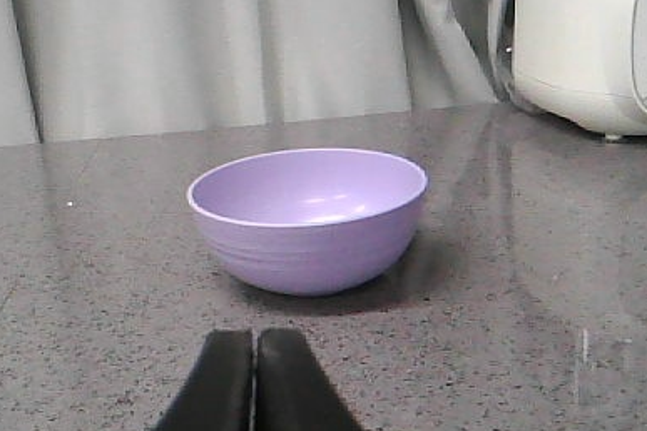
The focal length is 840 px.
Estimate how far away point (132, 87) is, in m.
0.85
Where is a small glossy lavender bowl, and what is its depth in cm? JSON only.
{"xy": [275, 231], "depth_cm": 41.1}
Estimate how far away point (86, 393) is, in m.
0.39
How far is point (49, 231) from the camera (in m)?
0.61
